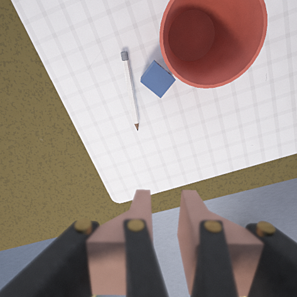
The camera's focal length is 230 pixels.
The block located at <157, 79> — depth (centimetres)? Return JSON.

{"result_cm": 27.0}

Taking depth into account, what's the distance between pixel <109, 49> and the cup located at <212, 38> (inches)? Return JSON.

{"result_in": 5.0}

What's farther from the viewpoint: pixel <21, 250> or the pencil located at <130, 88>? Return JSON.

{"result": "pixel <21, 250>"}

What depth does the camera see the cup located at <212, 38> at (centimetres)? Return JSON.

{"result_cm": 28.3}

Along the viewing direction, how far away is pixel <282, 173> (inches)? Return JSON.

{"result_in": 14.7}

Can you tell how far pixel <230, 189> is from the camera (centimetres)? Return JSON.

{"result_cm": 38.6}

